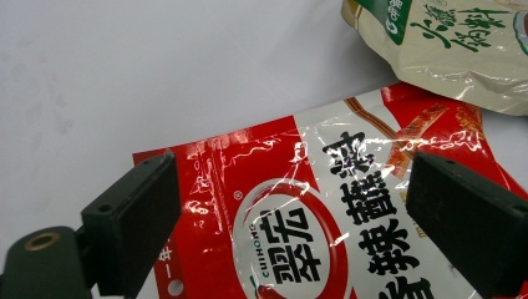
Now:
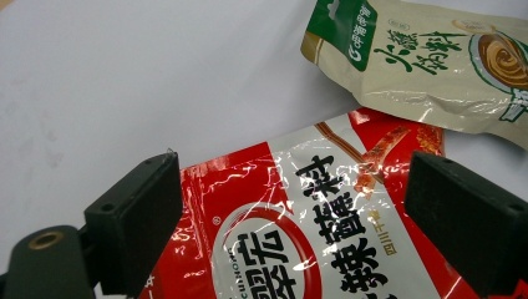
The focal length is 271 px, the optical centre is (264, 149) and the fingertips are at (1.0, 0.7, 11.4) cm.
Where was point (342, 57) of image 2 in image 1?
[380, 27]
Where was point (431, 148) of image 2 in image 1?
[471, 127]
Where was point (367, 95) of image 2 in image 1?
[405, 69]
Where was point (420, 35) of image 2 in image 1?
[458, 11]
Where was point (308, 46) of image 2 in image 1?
[347, 11]
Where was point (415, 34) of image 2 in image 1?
[453, 10]
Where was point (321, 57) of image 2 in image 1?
[361, 25]
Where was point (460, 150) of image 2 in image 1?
[499, 131]
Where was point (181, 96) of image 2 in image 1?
[200, 65]
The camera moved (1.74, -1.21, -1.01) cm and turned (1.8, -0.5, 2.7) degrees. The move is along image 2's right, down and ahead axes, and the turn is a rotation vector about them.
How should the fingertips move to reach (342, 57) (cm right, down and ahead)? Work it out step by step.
Match in image 1: (380, 27)
Lens distortion: small
Without the rotation = (380, 27) rotated by (-1.8, 0.5, -2.7) degrees = (376, 31)
Shift in x = 376 − 342 = 34 px
Pixels from centre = 376 − 264 = 112 px
Depth = (focal length × move right − pixels from centre × move ahead) ÷ shift = (271 × 1.74 − 112 × (-1.01)) ÷ 34 = (471.54 − (-113.12)) ÷ 34 = 584.66 ÷ 34 = 17.2 cm
Right of the camera = (x − centre x) × depth ÷ focal length = (342 − 264) × 17.2 ÷ 271 = 5.0 cm
Down from the camera = (y − centre y) × depth ÷ focal length = (57 − 149) × 17.2 ÷ 271 = -5.8 cm
From the fingertips = (right, down, depth) − fingertips = (5.0, -5.8, 17.2) − (1.0, 0.7, 11.4) = (4.0, -6.5, 5.8) cm
Between the fingers? no
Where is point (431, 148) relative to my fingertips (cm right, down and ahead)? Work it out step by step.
Match in image 1: (471, 127)
Lens distortion: small
Without the rotation = (471, 127) rotated by (-1.8, 0.5, -2.7) degrees = (473, 126)
Shift in x = 473 − 431 = 42 px
Pixels from centre = 473 − 264 = 209 px
Depth = (focal length × move right − pixels from centre × move ahead) ÷ shift = (271 × 1.74 − 209 × (-1.01)) ÷ 42 = (471.54 − (-211.09)) ÷ 42 = 682.63 ÷ 42 = 16.3 cm
Right of the camera = (x − centre x) × depth ÷ focal length = (431 − 264) × 16.3 ÷ 271 = 10.0 cm
Down from the camera = (y − centre y) × depth ÷ focal length = (148 − 149) × 16.3 ÷ 271 = -0.1 cm
From the fingertips = (right, down, depth) − fingertips = (10.0, -0.1, 16.3) − (1.0, 0.7, 11.4) = (9.0, -0.8, 4.9) cm
Between the fingers? no
